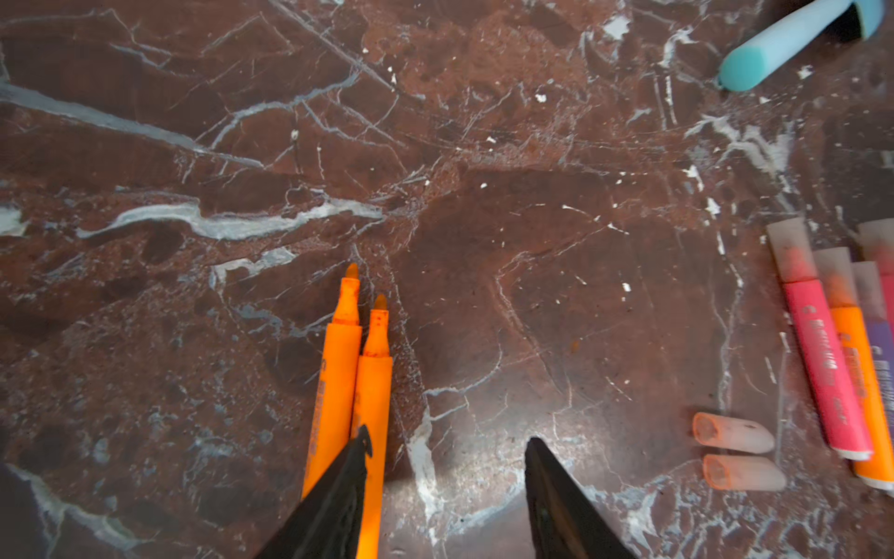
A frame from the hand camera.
Query: In the tool frame, what's the up-or-down component of the offset to the pen cap at (789, 243) from the tool axis? Give it in cm. A rough figure will do.
Result: Moving 2 cm up aligns it.
Query: If you want to line up with the red-pink pen at (817, 356), is it a left or a right move?
Result: Right!
Query: How far from the tips of my gripper is the orange pen at (330, 429)? Give it in cm. A rough figure will do.
Result: It measures 6 cm.
